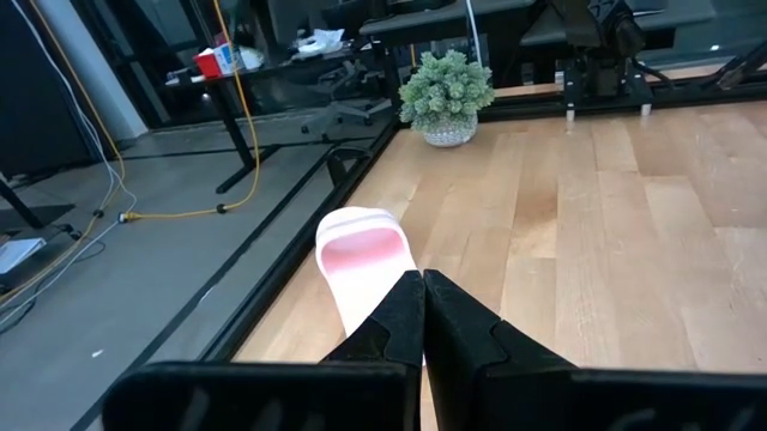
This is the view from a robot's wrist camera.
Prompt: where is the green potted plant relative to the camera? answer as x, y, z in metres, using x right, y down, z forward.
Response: 0.088, -0.186, 0.576

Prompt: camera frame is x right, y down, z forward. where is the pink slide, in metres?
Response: -0.026, 0.035, 0.430

